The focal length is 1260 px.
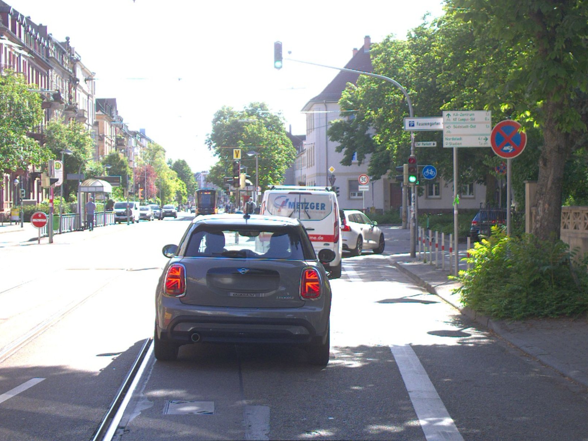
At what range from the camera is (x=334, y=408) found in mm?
9761

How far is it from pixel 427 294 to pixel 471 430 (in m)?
15.0

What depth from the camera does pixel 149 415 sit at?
9162mm

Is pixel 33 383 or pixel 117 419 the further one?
pixel 33 383

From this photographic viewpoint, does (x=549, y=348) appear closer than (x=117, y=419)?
No

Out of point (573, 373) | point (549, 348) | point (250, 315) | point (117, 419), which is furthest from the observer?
point (549, 348)

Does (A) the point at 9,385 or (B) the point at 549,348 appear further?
(B) the point at 549,348

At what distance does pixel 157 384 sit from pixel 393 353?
3.64 metres

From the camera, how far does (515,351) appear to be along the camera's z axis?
14683mm

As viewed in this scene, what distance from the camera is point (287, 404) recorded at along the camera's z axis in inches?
388

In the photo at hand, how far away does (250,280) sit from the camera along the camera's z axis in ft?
38.2

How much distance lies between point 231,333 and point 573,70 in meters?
7.86

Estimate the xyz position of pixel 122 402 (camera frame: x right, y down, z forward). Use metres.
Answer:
(-1.35, 1.42, 9.89)

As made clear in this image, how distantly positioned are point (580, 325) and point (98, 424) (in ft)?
30.1

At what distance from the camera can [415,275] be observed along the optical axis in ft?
99.7

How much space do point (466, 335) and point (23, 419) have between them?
8316mm

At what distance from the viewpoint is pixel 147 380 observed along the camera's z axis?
11017mm

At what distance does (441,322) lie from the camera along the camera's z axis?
58.0ft

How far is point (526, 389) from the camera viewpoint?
1120 cm

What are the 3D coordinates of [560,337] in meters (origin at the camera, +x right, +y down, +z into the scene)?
(3.30, 1.44, 15.61)

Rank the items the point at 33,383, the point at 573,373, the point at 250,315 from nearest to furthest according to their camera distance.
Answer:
the point at 33,383 < the point at 250,315 < the point at 573,373

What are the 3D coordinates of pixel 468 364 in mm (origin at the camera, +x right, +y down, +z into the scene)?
(1793, 1468, 12992)

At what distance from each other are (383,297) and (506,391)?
11.8 meters
